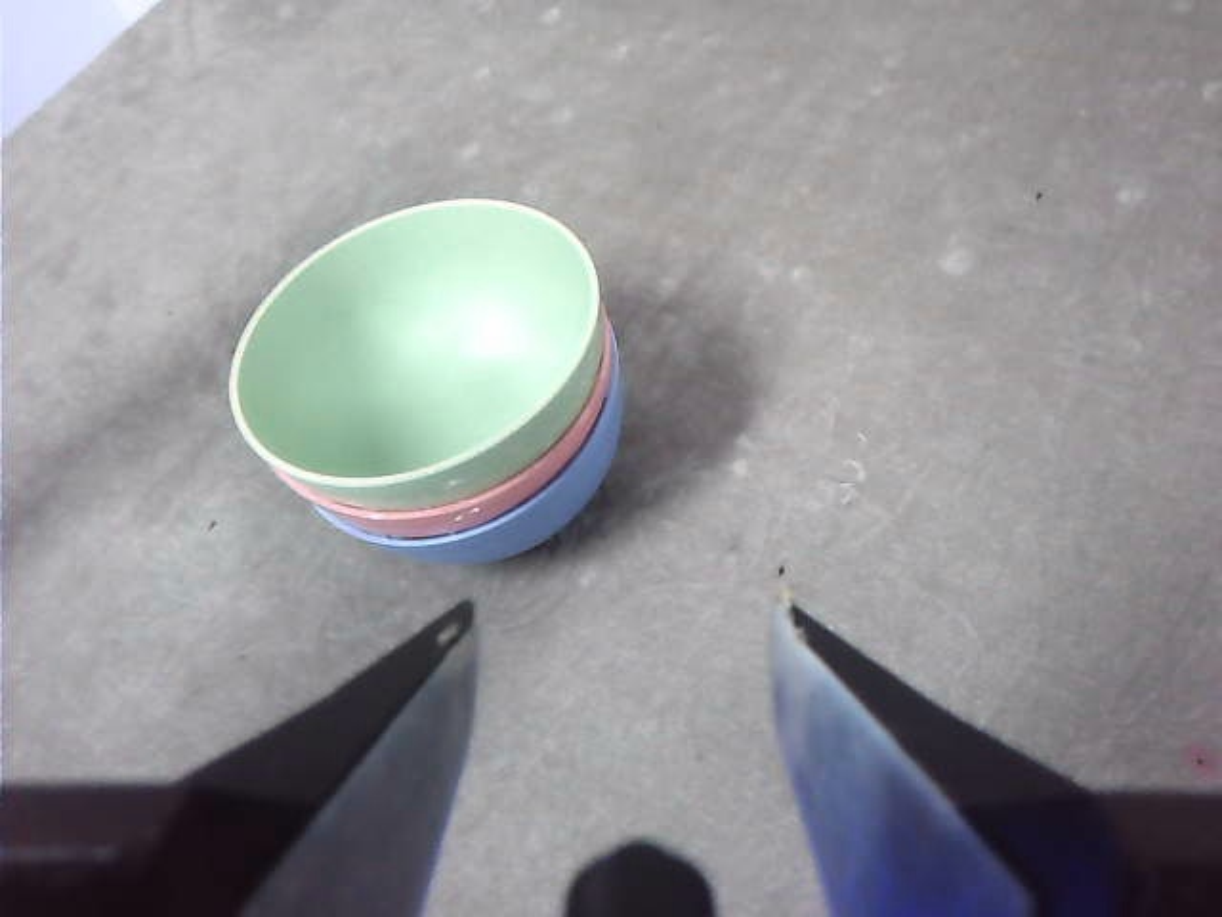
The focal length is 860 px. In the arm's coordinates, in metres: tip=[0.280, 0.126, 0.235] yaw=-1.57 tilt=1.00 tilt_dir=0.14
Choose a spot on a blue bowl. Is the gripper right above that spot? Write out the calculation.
Blue bowl: pixel (548, 511)
Spot straight below the gripper: (742, 878)
Error right in the image: about -0.064 m
Error up in the image: about 0.125 m
Image right, in the arm's axes = (cos(yaw), sin(yaw)) = (cos(-1.57), sin(-1.57)) = (0.001, -1.000)
Image up, in the arm's axes = (-sin(yaw), cos(yaw)) = (1.000, 0.001)
Move = error right * image right + error up * image up = -0.064 * (0.001, -1.000) + 0.125 * (1.000, 0.001) = (0.125, 0.064) m
Goal = tip + move = (0.280, 0.126) + (0.125, 0.064) = (0.405, 0.190) m
Length of the move = sqrt(0.125^2 + 0.064^2) = 0.140 m
Lined up (within 0.02 m)? 0.140 >= 0.02, so no
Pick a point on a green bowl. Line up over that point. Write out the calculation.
Green bowl: pixel (417, 362)
Spot straight below the gripper: (742, 878)
Error right in the image: about -0.139 m
Error up in the image: about 0.224 m
Image right, in the arm's axes = (cos(yaw), sin(yaw)) = (cos(-1.57), sin(-1.57)) = (0.001, -1.000)
Image up, in the arm's axes = (-sin(yaw), cos(yaw)) = (1.000, 0.001)
Move = error right * image right + error up * image up = -0.139 * (0.001, -1.000) + 0.224 * (1.000, 0.001) = (0.224, 0.139) m
Goal = tip + move = (0.280, 0.126) + (0.224, 0.139) = (0.504, 0.265) m
Length of the move = sqrt(0.224^2 + 0.139^2) = 0.264 m
Already lined up (within 0.02 m)? 0.264 >= 0.02, so no
